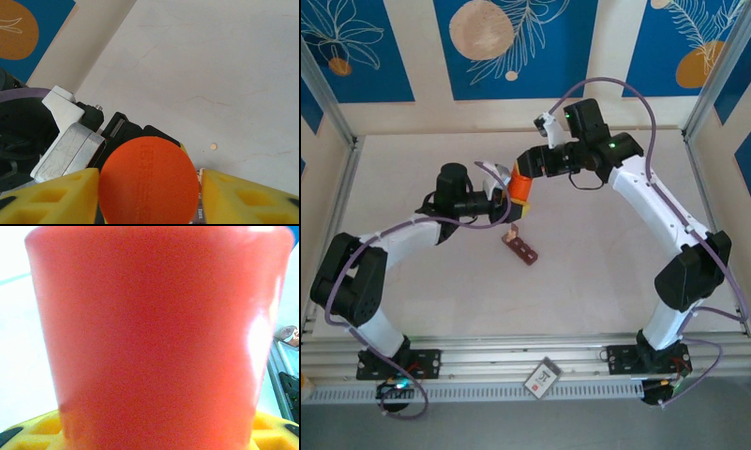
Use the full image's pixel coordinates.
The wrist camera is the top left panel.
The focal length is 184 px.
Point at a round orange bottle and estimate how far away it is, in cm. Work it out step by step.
Location: (147, 196)
Edge pixels: (99, 180), (197, 180)
Size in the image = 197 - 99 = 98 px
Real size ≈ 4.6 cm
Depth = focal length × real size / size in the image = 184 × 4.6 / 98 = 8.6 cm
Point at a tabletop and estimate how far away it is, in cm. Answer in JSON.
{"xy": [224, 69], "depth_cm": 39.3}
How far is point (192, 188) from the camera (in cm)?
8.3
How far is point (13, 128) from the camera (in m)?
0.15
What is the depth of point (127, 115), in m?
0.50
